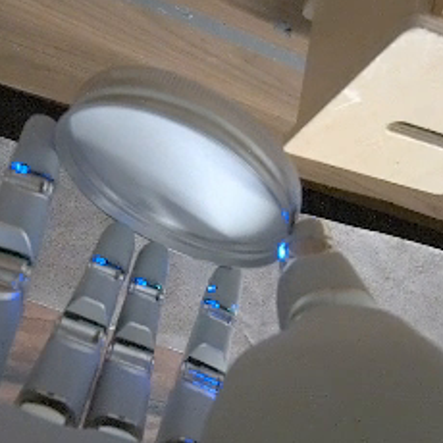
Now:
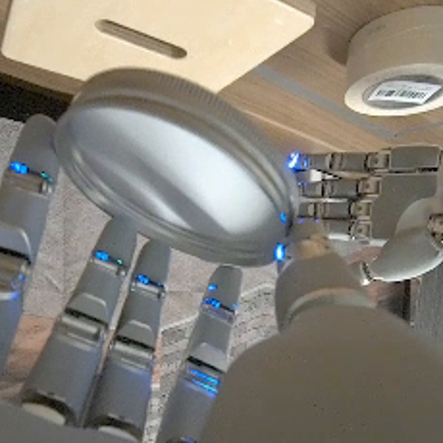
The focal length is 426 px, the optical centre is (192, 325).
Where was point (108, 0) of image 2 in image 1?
[416, 107]
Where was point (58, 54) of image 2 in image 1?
[334, 149]
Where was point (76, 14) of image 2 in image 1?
[374, 118]
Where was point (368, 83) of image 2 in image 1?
out of view
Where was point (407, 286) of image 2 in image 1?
out of view
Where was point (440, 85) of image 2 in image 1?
out of view
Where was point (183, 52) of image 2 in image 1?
out of view
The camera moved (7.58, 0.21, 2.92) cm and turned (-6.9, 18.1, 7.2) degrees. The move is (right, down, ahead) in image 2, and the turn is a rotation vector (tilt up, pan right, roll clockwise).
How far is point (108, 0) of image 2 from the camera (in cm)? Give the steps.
In image 1: (416, 107)
Lens distortion: small, but non-square pixels can throw off triangulation
Depth by eye ≈ 22.7 cm
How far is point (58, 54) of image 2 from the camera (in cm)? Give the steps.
In image 1: (334, 149)
Lens distortion: small, but non-square pixels can throw off triangulation
Depth by eye ≈ 28.0 cm
